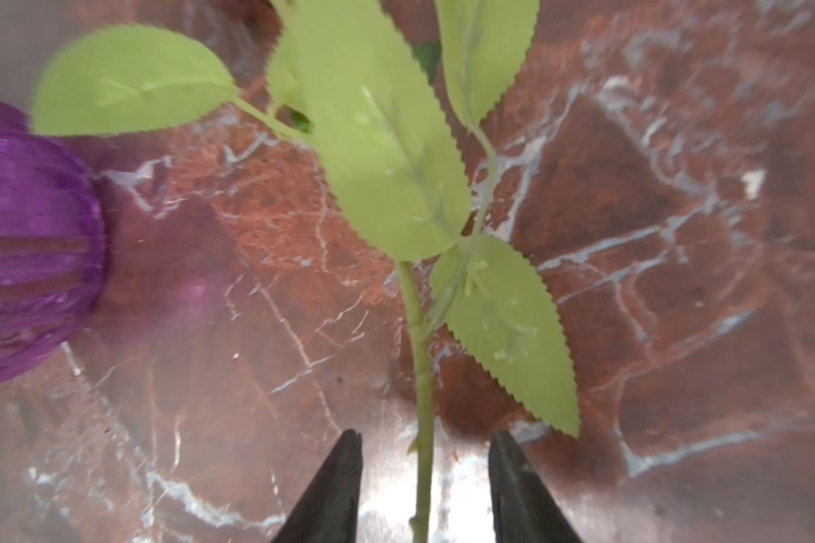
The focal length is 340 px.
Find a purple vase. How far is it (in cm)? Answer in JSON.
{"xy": [25, 229], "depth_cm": 11.8}
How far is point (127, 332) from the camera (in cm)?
14.4
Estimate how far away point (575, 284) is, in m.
0.097
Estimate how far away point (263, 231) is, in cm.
12.4
